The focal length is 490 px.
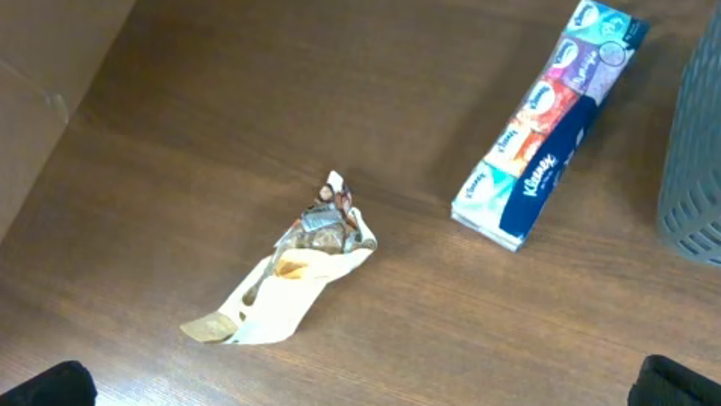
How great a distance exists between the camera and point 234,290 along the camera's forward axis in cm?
52.5

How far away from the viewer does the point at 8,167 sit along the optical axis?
581mm

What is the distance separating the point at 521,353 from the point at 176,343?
1.144 feet

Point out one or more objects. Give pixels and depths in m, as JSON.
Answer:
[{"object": "tissue pack", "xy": [549, 121], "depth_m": 0.461}]

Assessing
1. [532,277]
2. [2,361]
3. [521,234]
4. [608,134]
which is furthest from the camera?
[2,361]

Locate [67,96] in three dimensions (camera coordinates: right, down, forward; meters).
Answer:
(-0.363, -0.132, 0.629)

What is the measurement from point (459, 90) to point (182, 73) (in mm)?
347

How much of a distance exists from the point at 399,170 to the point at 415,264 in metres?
0.106

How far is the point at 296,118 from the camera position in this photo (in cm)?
58.2

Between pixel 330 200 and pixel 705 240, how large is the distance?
33.4 cm

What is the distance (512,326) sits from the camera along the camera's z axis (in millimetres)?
461

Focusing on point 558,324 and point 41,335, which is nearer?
point 558,324

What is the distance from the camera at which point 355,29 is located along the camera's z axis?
610 mm

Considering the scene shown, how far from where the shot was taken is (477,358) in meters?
0.458

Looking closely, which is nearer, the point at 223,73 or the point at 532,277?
the point at 532,277

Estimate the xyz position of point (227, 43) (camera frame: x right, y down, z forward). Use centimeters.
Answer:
(-16.7, -20.3, 63.8)

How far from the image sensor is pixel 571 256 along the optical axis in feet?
1.552

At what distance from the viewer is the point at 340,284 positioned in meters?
0.506
